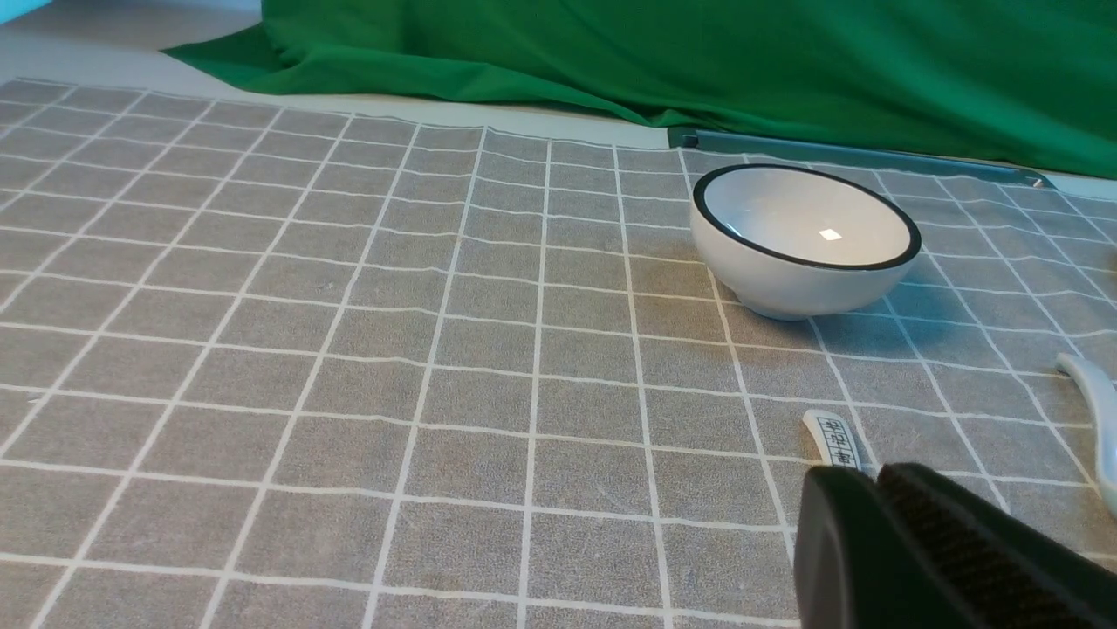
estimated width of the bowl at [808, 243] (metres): 0.112
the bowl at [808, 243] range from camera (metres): 0.445
